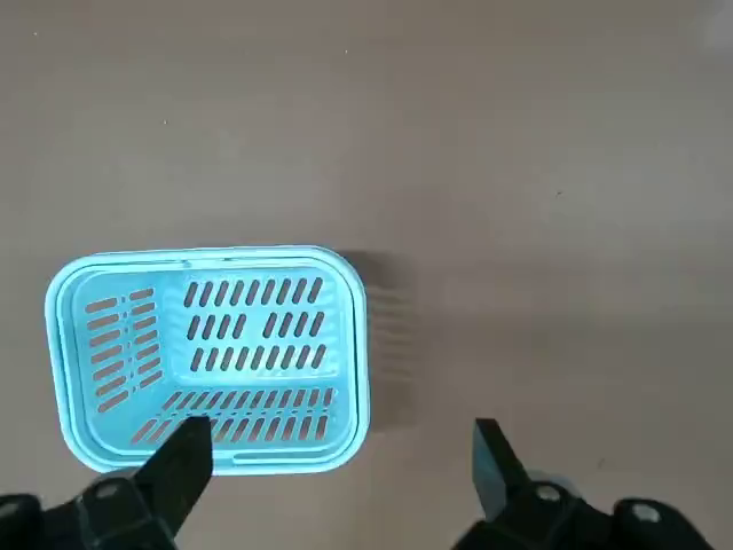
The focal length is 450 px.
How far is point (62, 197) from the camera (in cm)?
60.8
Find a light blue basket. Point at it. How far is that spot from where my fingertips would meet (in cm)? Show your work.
Where the fingertips would meet: pixel (344, 425), depth ≈ 15.6 cm
Light blue basket: pixel (245, 337), depth ≈ 62.6 cm
Ahead = object depth - fingertip depth = 62.6 - 15.6 = 47.0 cm
Right of the fingertips ≈ -16.5 cm
Down from the fingertips ≈ 2.8 cm
Total distance = √(ahead² + right² + down²) = √(47.0² + (-16.5)² + 2.8²) = 49.9 cm
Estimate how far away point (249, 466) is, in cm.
45.7
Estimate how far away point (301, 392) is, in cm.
60.4
